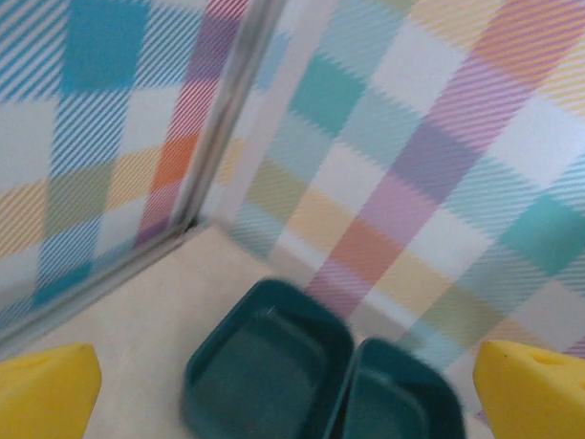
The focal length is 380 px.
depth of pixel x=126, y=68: 36.2 centimetres
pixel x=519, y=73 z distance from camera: 43.8 centimetres
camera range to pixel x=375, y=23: 47.4 centimetres
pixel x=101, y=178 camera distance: 42.9 centimetres
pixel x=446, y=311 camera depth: 58.1 centimetres
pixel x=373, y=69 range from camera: 49.5 centimetres
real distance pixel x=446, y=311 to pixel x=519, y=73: 34.3 centimetres
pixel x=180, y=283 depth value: 54.1 centimetres
